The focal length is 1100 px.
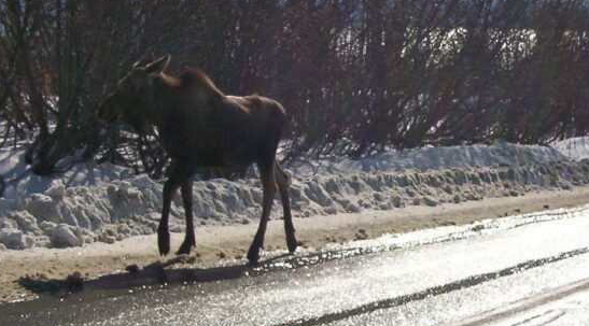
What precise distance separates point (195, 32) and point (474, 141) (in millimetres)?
12813

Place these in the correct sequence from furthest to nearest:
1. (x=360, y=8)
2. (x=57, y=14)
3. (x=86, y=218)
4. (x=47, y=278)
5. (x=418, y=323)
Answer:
(x=360, y=8) → (x=57, y=14) → (x=86, y=218) → (x=47, y=278) → (x=418, y=323)

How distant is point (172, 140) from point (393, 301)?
335cm

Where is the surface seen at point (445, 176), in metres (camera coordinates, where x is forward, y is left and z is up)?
(20.19, -2.77, -0.26)

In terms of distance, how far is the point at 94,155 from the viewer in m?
17.2

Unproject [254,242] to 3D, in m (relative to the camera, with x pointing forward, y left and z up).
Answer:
(11.89, 0.43, -0.86)

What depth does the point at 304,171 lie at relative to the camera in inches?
785

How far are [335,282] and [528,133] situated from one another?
21958 mm

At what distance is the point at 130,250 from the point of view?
39.6 feet

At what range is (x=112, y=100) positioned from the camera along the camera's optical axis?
11.2 m

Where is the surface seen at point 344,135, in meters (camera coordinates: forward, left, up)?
(23.79, -1.08, 0.61)

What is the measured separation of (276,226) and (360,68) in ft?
30.1

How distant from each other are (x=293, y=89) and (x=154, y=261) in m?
9.53

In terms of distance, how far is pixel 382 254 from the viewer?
40.8ft

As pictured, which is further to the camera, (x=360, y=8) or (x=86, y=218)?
(x=360, y=8)

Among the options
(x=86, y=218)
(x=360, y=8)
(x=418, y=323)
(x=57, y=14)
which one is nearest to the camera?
(x=418, y=323)

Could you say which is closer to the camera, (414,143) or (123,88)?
(123,88)

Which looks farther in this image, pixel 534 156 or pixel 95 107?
pixel 534 156

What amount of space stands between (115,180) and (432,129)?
13.0 meters

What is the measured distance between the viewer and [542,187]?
2178 cm

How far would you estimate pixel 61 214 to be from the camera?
1254 centimetres

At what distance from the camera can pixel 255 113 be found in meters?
12.1

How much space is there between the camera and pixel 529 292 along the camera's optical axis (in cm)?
996
